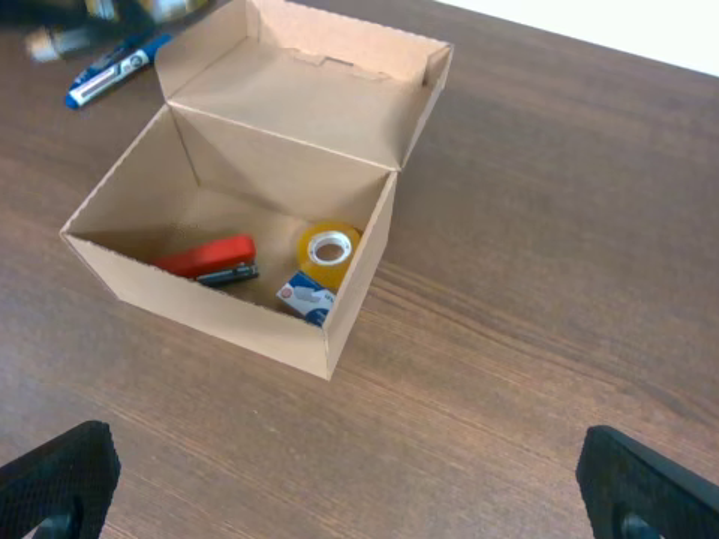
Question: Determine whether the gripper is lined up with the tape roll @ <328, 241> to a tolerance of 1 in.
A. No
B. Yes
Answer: A.

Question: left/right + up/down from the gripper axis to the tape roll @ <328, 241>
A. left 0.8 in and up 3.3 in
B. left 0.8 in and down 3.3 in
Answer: B.

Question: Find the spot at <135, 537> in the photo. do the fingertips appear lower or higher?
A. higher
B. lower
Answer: A.

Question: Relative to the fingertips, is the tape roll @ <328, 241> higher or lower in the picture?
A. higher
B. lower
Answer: A.

